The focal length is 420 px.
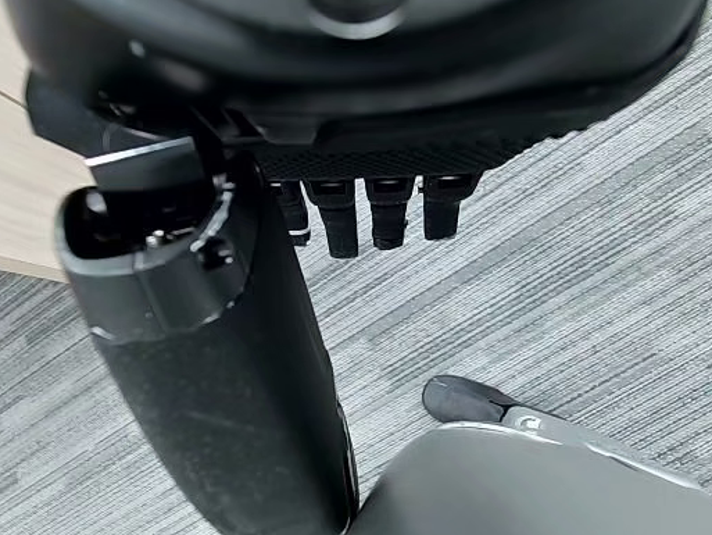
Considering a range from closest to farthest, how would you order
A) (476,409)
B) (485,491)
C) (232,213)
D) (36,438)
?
(232,213) → (485,491) → (476,409) → (36,438)

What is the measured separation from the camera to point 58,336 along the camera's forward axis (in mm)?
755

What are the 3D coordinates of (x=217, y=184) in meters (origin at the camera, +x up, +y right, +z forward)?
(0.012, -0.020, 0.061)

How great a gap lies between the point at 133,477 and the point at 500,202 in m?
0.721

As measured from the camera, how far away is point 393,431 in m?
0.597

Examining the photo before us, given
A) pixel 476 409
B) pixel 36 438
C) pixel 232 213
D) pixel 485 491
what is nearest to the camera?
pixel 232 213

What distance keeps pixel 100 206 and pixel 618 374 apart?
25.45 inches

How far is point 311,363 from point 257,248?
0.024m

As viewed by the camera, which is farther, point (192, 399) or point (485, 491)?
point (485, 491)

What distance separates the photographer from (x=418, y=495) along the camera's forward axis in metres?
0.099

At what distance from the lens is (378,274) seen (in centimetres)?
64.1

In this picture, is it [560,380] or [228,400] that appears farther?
[560,380]

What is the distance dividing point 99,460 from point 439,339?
1.967 ft

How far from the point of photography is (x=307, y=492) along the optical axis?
8.1cm

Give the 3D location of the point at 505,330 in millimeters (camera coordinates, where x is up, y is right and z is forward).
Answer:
(-88, 209, 593)

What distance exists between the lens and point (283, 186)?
11.1cm

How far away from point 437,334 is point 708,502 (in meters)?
0.504

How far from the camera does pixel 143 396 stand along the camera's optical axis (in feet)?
0.218

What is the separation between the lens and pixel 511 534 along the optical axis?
0.086 metres

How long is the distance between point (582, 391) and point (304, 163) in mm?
610

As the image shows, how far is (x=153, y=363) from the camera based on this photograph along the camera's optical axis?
2.46 inches

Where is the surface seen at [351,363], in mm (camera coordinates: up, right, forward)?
(-144, -6, 627)

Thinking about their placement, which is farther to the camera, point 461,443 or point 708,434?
point 708,434
